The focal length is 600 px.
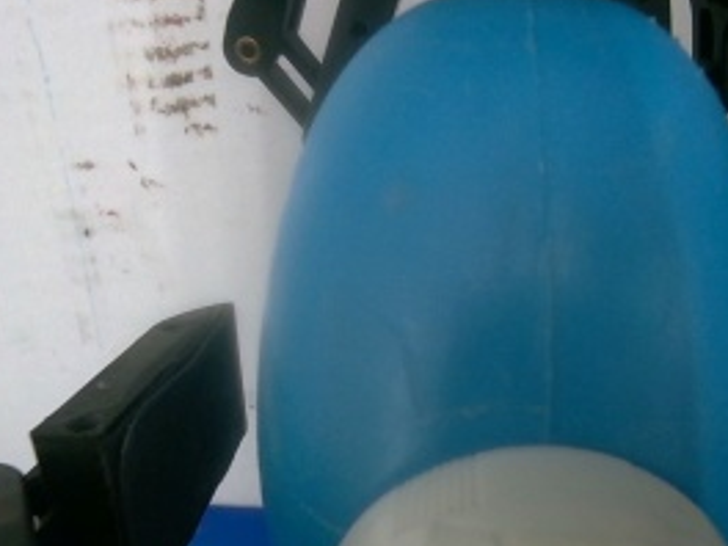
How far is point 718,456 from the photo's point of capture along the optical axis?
0.199 feet

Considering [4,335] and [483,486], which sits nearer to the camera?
[483,486]

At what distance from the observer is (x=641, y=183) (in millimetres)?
62

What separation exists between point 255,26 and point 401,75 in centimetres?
6.0

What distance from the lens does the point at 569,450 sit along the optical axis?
0.059 meters

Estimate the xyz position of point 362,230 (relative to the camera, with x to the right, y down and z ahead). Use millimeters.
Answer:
(0, -5, 66)

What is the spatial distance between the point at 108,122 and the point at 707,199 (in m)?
0.273

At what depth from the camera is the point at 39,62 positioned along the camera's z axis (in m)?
0.280

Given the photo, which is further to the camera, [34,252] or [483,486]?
[34,252]

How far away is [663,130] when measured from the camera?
2.49 inches

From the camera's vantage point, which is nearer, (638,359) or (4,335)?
(638,359)

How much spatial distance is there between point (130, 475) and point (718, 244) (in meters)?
0.072

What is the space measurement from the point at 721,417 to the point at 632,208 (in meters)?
0.025

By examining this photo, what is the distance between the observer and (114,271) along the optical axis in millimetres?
302

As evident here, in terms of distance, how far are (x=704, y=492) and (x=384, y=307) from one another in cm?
4.0

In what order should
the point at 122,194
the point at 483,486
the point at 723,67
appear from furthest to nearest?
the point at 122,194 > the point at 723,67 > the point at 483,486

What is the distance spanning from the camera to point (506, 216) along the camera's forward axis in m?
0.062

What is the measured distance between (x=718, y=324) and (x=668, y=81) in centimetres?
2.8

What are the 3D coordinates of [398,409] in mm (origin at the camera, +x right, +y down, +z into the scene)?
(4, 14, 62)

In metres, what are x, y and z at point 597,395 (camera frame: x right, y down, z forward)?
(0.024, 0.013, 0.060)

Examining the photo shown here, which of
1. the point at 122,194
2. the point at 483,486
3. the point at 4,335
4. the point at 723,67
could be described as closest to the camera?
the point at 483,486

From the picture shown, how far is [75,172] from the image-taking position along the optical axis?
0.291m

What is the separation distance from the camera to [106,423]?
0.071 meters
